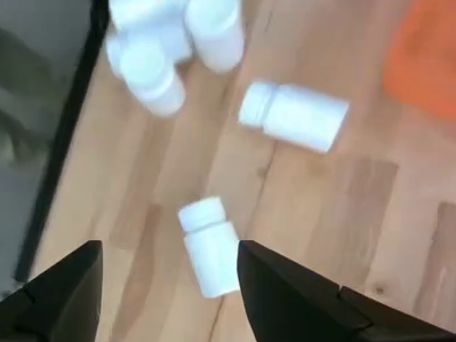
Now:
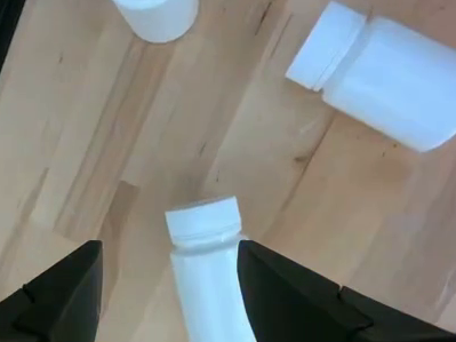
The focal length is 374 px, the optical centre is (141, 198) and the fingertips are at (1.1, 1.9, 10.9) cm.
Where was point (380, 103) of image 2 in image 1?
[290, 128]
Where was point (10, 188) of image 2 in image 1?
[79, 220]
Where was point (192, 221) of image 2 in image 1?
[193, 213]
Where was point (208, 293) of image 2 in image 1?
[207, 253]
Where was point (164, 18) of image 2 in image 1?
[165, 103]
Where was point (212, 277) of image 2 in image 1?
[208, 243]
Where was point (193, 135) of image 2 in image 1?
[193, 169]
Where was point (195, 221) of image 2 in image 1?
[194, 213]
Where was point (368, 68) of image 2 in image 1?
[281, 109]
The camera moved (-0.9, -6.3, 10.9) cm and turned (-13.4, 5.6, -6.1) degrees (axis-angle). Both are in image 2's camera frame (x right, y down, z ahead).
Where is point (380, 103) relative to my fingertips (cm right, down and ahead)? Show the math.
Match in image 1: (290, 128)
Lens distortion: small
Without the rotation = (290, 128) rotated by (13.4, -5.6, 6.1) degrees = (269, 51)
Parallax in x = 269 - 380 = -111 px
Pixels from centre = 269 - 141 = 128 px
Depth = (focal length · move right - pixels from centre · move ahead) / parallax = (374 · (-0.9) - 128 · 10.9) / (-111) = (-336.6 - 1395.2) / (-111) = -1731.8 / (-111) = 15.6 cm
Right of the camera ≈ 10.1 cm
Down from the camera ≈ -4.1 cm
From the fingertips = (right, down, depth) - fingertips = (10.1, -4.1, 15.6) - (1.1, 1.9, 10.9) = (9.0, -6.0, 4.7) cm
Would closing now pinch that exact spot? no
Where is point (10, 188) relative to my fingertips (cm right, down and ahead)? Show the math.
Match in image 1: (79, 220)
Lens distortion: small
Without the rotation = (79, 220) rotated by (13.4, -5.6, 6.1) degrees = (42, 122)
Parallax in y = 122 - 188 = -66 px
Pixels from centre = 122 - 198 = -76 px
Depth = (focal length · move down - pixels from centre · move ahead) / parallax = (374 · (-6.3) - (-76) · 10.9) / (-66) = (-2356.2 - (-828.4)) / (-66) = -1527.8 / (-66) = 23.1 cm
Right of the camera = (x - centre x) · depth / focal length = (10 - 141) · 23.1 / 374 = -8.1 cm
Down from the camera = (y - centre y) · depth / focal length = (188 - 198) · 23.1 / 374 = -0.6 cm
From the fingertips = (right, down, depth) - fingertips = (-8.1, -0.6, 23.1) - (1.1, 1.9, 10.9) = (-9.2, -2.5, 12.2) cm
Would closing now pinch that exact spot? no
